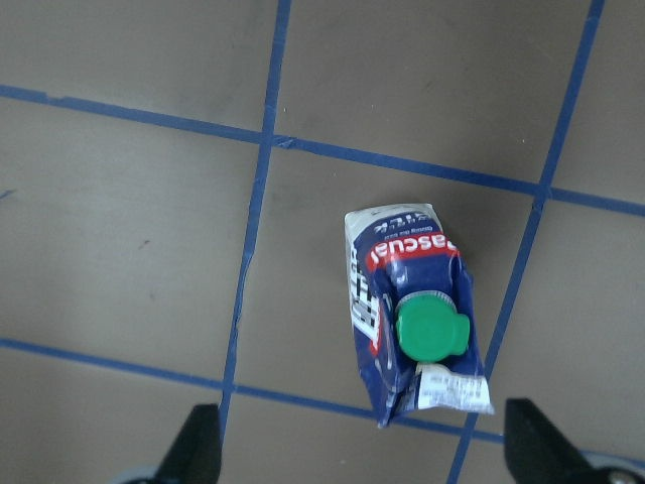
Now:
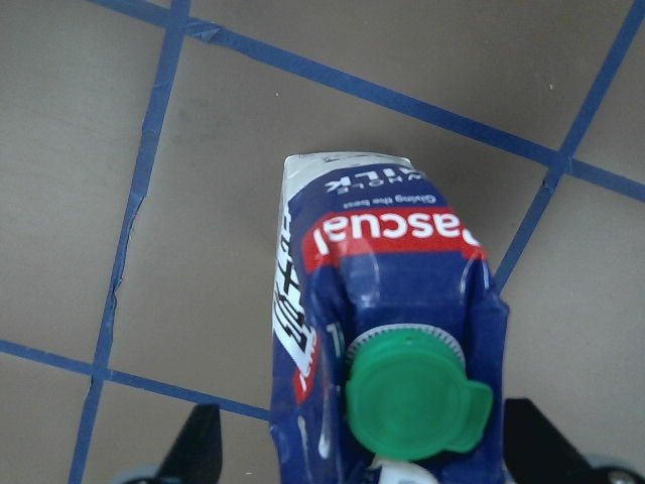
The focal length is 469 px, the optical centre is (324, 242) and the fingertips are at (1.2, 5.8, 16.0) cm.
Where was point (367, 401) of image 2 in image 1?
[407, 330]
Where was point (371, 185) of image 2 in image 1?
[398, 225]
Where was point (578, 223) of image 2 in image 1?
[566, 232]
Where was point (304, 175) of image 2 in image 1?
[360, 225]
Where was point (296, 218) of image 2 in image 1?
[360, 249]
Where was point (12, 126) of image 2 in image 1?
[166, 219]
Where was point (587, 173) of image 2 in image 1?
[564, 196]
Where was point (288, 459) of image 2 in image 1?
[372, 384]
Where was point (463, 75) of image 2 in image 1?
[459, 143]
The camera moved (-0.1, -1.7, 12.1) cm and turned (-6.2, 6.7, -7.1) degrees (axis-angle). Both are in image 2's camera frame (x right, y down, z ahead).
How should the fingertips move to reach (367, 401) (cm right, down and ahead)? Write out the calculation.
Same point in image 1: (407, 330)
Lens distortion: small
Without the rotation = (407, 330) rotated by (6.2, -6.7, 7.1) degrees = (343, 284)
Shift in y = 284 - 401 = -117 px
Pixels from centre = 284 - 242 = 42 px
Depth = (focal length * move down - pixels from centre * move ahead) / shift = (469 * (-1.7) - 42 * 12.1) / (-117) = (-797.3 - 508.2) / (-117) = -1305.5 / (-117) = 11.2 cm
Right of the camera = (x - centre x) * depth / focal length = (367 - 324) * 11.2 / 469 = 1.0 cm
Down from the camera = (y - centre y) * depth / focal length = (401 - 242) * 11.2 / 469 = 3.8 cm
Offset = (right, down, depth) - fingertips = (1.0, 3.8, 11.2) - (1.2, 5.8, 16.0) = (-0.2, -2.0, -4.8) cm
Between the fingers? no
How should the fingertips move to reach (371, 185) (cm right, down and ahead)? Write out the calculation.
Same point in image 1: (398, 225)
Lens distortion: small
Without the rotation = (398, 225) rotated by (6.2, -6.7, 7.1) degrees = (348, 180)
Shift in x = 348 - 371 = -23 px
Pixels from centre = 348 - 324 = 24 px
Depth = (focal length * move right - pixels from centre * move ahead) / shift = (469 * (-0.1) - 24 * 12.1) / (-23) = (-46.9 - 290.4) / (-23) = -337.3 / (-23) = 14.7 cm
Right of the camera = (x - centre x) * depth / focal length = (371 - 324) * 14.7 / 469 = 1.5 cm
Down from the camera = (y - centre y) * depth / focal length = (185 - 242) * 14.7 / 469 = -1.8 cm
Offset = (right, down, depth) - fingertips = (1.5, -1.8, 14.7) - (1.2, 5.8, 16.0) = (0.3, -7.6, -1.3) cm
Between the fingers? no
